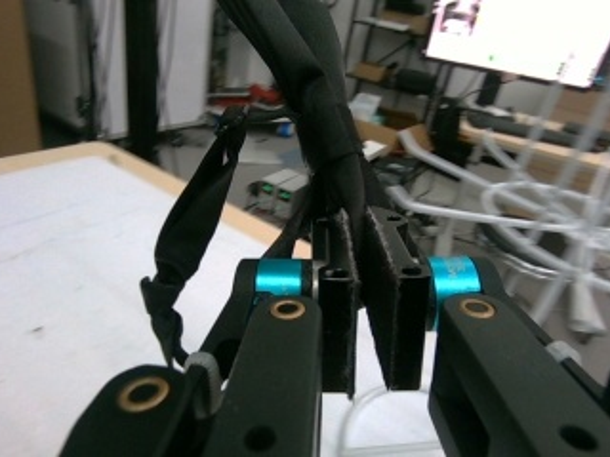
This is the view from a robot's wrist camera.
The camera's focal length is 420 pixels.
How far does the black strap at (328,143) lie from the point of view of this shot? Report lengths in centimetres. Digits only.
10.2

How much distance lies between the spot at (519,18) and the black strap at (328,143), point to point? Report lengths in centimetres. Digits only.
166.2

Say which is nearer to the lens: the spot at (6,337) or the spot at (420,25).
spot at (6,337)

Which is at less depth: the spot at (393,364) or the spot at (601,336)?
spot at (393,364)

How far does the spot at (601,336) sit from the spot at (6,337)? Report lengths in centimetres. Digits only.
190.2

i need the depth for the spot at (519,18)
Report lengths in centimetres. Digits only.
141.2

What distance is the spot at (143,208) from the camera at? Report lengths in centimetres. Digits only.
53.8

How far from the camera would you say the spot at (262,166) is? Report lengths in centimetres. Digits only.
236.6

